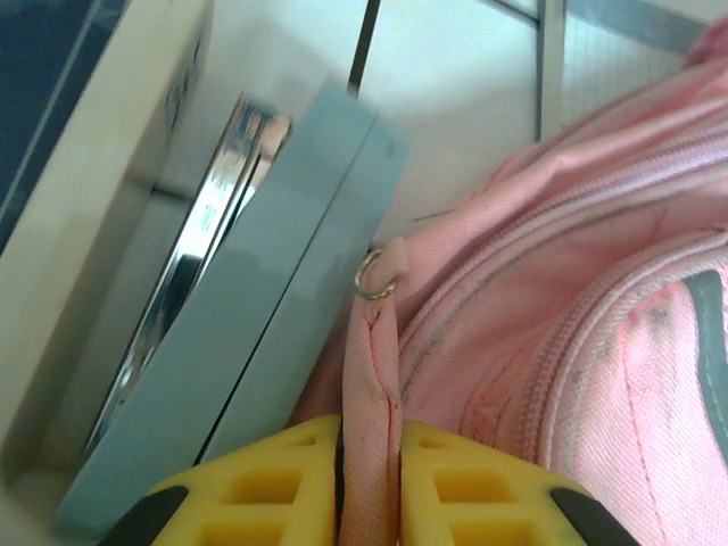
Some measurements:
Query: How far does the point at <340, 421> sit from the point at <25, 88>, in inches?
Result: Just about 3.9 inches.
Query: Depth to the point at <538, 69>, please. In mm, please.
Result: Estimated at 160 millimetres.
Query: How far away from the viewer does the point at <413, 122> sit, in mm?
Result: 142 millimetres.
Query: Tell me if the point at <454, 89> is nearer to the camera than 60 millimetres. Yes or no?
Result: No.
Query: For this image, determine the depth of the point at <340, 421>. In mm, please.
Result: Roughly 86 millimetres.
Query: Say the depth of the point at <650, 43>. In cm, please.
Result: The camera is 17.9 centimetres from the point at <650, 43>.
